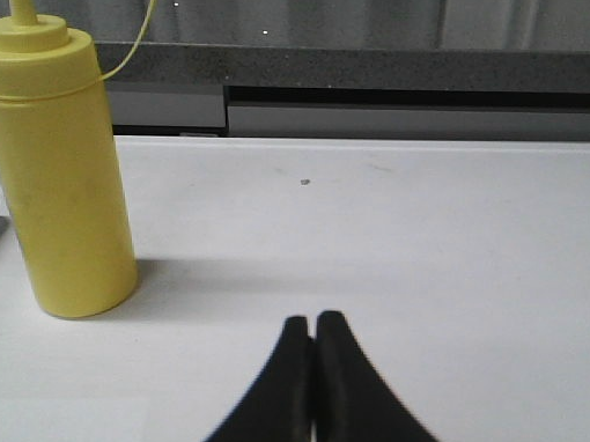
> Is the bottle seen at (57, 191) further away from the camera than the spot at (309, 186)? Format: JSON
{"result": false}
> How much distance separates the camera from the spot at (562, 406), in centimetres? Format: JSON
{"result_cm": 29.8}
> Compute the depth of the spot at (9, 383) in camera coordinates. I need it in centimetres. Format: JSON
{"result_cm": 31.5}
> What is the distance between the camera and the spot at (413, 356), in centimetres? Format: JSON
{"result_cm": 32.9}
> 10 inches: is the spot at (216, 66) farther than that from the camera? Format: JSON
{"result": true}
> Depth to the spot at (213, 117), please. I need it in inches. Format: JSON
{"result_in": 23.1}
